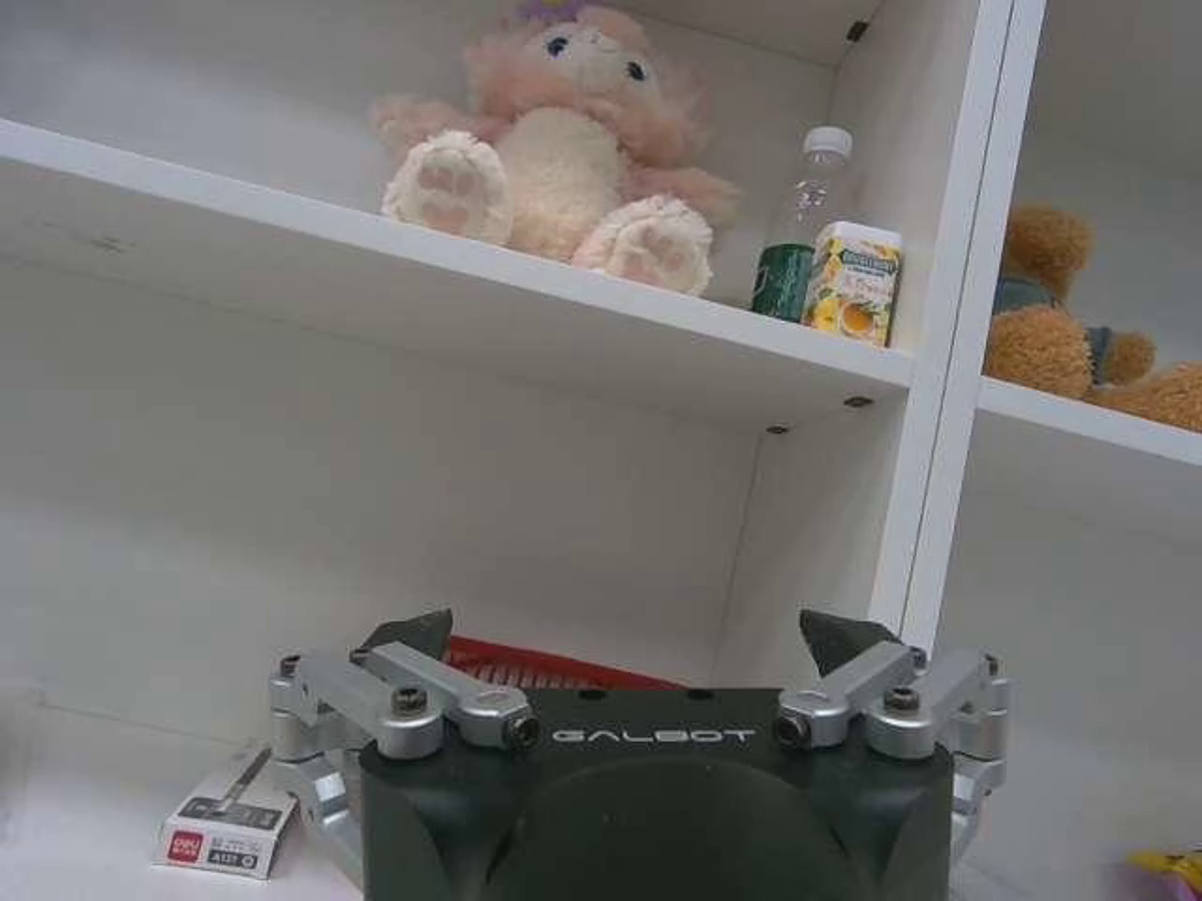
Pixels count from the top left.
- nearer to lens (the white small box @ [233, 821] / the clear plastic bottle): the white small box
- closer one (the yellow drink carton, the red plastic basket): the yellow drink carton
